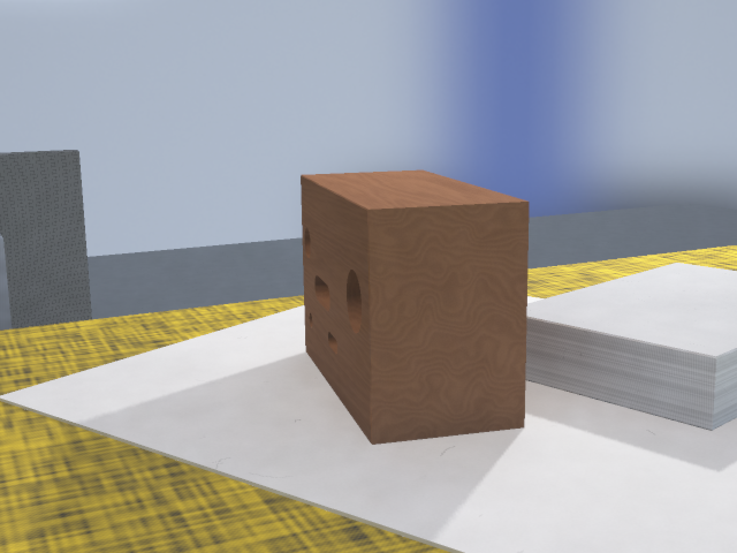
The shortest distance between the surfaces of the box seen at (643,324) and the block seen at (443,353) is 19 mm.
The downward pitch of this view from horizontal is 12 degrees.
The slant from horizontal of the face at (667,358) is 90 degrees.
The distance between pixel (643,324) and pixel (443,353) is 119 mm.
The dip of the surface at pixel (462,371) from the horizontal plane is 90 degrees.
